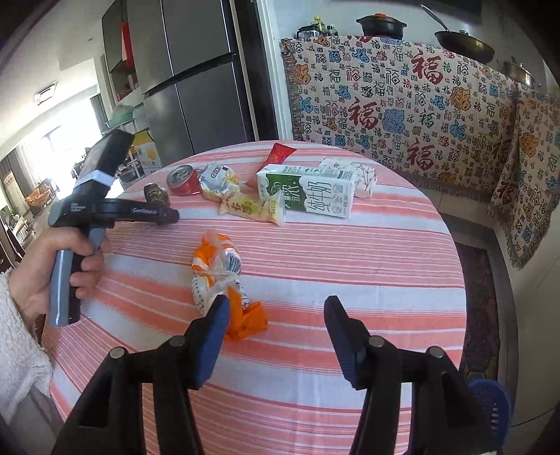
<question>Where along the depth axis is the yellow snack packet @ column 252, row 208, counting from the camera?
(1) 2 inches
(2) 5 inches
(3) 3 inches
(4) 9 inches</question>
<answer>4</answer>
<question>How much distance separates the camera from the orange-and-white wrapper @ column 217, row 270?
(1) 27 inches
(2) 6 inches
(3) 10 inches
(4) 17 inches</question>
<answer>2</answer>
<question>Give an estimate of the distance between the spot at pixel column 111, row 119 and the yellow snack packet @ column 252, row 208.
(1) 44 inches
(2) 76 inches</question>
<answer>2</answer>
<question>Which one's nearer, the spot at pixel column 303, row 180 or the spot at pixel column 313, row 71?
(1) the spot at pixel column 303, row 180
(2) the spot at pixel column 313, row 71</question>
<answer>1</answer>
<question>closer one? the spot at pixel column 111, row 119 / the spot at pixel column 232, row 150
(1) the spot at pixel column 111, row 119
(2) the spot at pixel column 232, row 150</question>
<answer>2</answer>
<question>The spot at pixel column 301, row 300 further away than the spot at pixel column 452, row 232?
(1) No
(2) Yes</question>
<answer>1</answer>
